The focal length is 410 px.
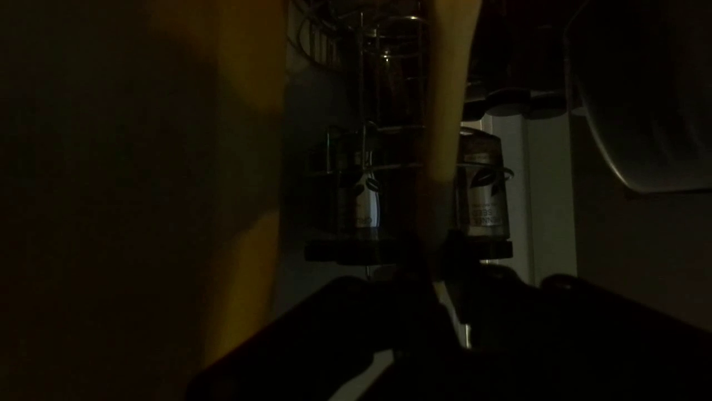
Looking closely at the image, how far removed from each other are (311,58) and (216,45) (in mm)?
250

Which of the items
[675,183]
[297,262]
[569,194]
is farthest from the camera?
[569,194]

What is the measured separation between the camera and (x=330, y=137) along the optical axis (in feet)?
0.94

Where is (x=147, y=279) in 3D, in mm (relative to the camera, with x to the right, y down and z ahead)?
(-74, 27, 144)

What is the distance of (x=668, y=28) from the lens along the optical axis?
0.874ft

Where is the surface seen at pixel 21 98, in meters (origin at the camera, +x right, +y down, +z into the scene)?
(-0.090, -0.028, 0.109)

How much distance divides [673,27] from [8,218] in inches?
13.93

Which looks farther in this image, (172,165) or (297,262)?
(297,262)

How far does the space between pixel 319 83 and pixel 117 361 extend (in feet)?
1.08

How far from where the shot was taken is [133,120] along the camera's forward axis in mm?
136

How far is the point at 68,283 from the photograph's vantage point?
0.12 meters

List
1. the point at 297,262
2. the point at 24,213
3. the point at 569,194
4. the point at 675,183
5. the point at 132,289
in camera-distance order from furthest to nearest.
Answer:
the point at 569,194, the point at 297,262, the point at 675,183, the point at 132,289, the point at 24,213

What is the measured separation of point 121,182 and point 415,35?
1.041ft

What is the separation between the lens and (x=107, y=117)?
0.13m

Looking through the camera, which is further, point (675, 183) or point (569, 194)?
point (569, 194)

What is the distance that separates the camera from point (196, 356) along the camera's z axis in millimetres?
165

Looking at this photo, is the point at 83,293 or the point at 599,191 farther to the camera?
the point at 599,191

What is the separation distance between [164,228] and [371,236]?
0.15m

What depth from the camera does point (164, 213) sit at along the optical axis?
14.7 cm

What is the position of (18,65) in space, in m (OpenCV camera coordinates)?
(-0.090, -0.037, 0.108)

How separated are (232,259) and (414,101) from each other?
278mm

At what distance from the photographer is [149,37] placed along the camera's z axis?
0.456 feet

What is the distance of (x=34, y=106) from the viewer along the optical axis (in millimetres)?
111
